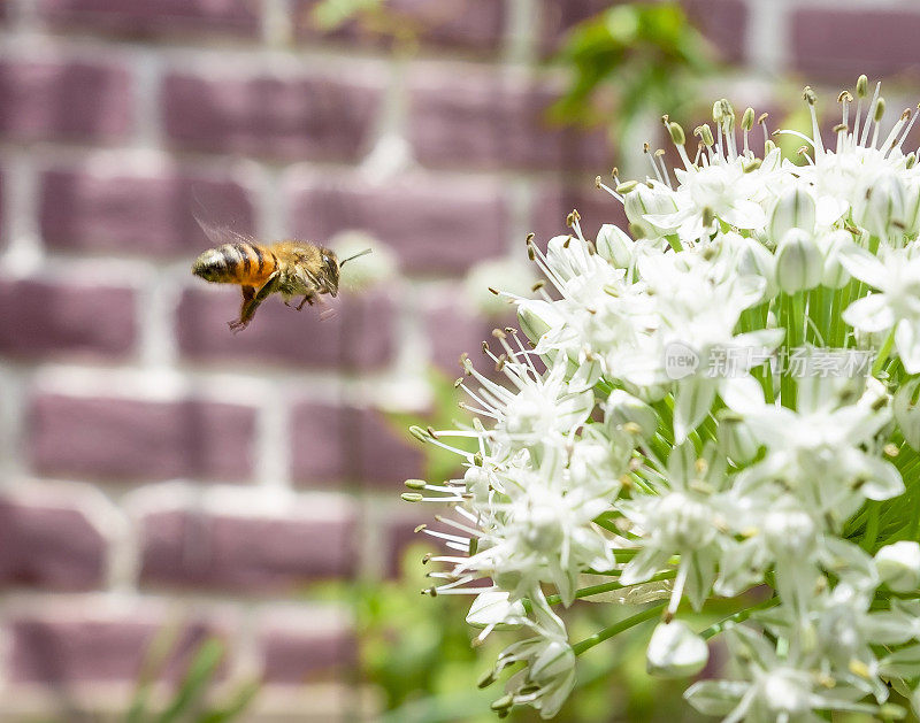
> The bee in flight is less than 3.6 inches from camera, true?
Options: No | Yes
No
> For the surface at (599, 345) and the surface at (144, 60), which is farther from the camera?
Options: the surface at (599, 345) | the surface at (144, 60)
the surface at (144, 60)
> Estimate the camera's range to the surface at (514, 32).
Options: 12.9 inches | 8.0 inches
8.0 inches
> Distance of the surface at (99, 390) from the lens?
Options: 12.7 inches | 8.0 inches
8.0 inches
